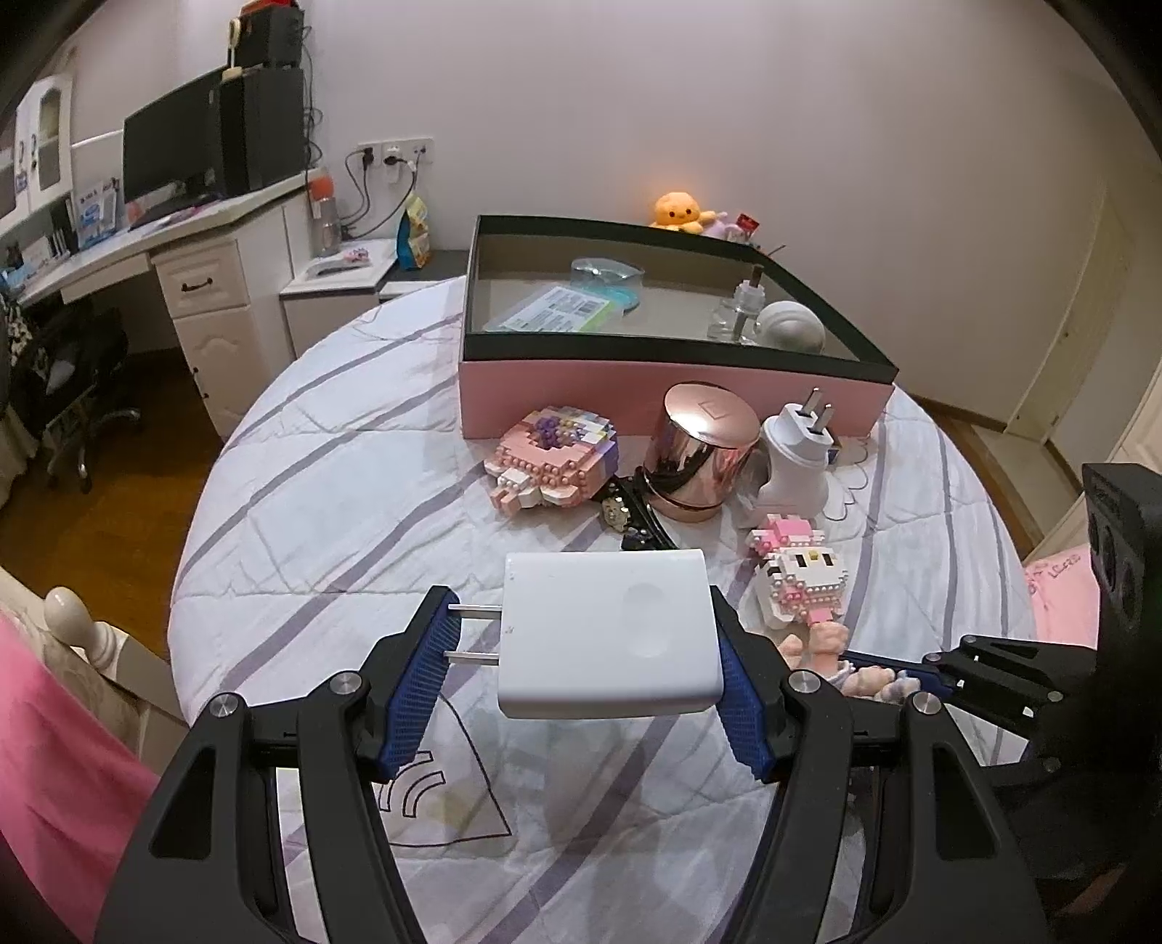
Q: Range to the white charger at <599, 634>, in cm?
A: The camera is 9.3 cm from the white charger at <599, 634>.
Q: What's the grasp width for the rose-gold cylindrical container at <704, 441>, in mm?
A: 42 mm
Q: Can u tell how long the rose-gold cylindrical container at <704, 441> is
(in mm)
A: Roughly 65 mm at its longest.
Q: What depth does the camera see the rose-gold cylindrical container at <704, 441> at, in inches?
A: Around 7.0 in.
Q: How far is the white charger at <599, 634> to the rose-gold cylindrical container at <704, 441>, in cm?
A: roughly 10.8 cm
